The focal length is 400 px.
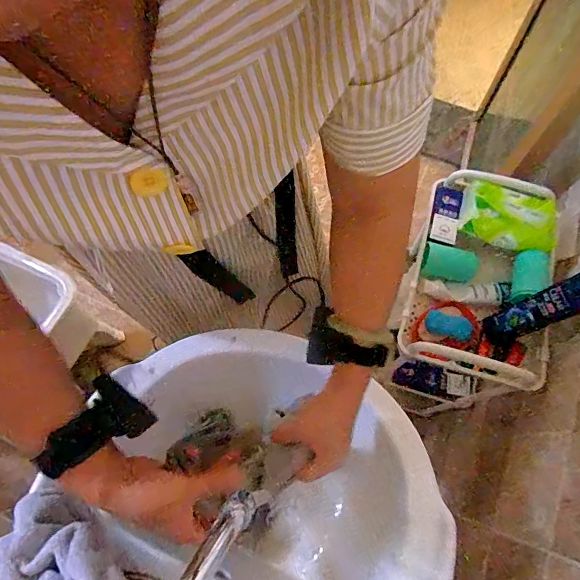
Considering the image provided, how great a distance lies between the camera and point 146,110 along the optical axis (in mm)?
241

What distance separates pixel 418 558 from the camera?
0.454 metres

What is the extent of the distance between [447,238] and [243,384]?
18.30 inches

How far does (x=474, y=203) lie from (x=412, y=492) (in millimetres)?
507

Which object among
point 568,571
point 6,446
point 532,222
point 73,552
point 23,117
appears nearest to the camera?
point 23,117

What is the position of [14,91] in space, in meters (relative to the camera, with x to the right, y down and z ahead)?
(-0.128, -0.093, 0.193)

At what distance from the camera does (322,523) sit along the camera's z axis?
567 millimetres

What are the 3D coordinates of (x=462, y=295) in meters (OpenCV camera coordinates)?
(0.321, 0.011, 0.730)

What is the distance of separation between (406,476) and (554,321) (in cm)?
36.4

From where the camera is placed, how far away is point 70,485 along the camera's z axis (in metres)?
0.473

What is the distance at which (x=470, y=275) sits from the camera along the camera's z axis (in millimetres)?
736

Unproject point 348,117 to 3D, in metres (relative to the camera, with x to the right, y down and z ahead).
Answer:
(0.043, -0.125, 0.290)

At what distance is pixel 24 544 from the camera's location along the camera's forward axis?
395 mm

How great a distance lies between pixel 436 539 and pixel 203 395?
1.136 feet

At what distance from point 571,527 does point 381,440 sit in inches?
9.30

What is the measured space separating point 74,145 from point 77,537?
0.373 metres

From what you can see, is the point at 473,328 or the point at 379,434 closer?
the point at 379,434

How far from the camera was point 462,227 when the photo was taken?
74.0 cm

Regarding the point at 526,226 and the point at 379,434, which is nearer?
the point at 379,434

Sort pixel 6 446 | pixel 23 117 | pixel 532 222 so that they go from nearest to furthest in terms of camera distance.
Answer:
pixel 23 117 < pixel 532 222 < pixel 6 446

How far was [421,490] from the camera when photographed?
0.488 m

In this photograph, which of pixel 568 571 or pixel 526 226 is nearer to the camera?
pixel 568 571

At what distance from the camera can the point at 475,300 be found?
28.56 inches
